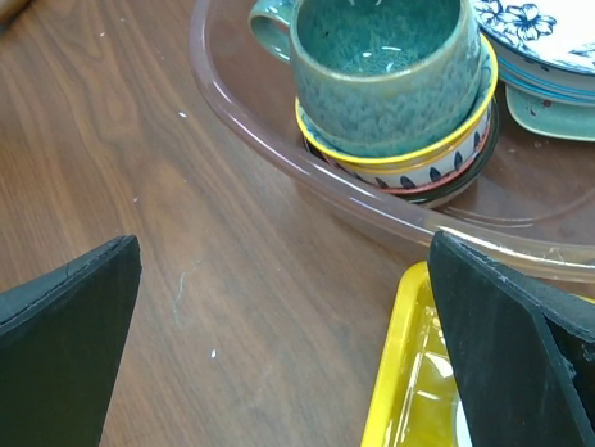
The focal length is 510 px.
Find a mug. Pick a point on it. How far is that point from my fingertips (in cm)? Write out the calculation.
Where the fingertips would meet: at (282, 246), depth ~ 14.9 cm
Mug: at (335, 43), depth ~ 28.8 cm
Forward = object depth - fingertip depth = 28.8 - 14.9 = 13.9 cm
Right of the fingertips ~ 2.9 cm
Down from the fingertips ~ -9.9 cm
Distance = sqrt(forward**2 + right**2 + down**2) = sqrt(13.9**2 + 2.9**2 + (-9.9)**2) = 17.3 cm
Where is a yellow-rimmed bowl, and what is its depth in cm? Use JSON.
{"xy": [489, 67], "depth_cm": 28.4}
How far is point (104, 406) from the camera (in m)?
0.121
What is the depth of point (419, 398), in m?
0.319
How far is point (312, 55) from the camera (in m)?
0.276
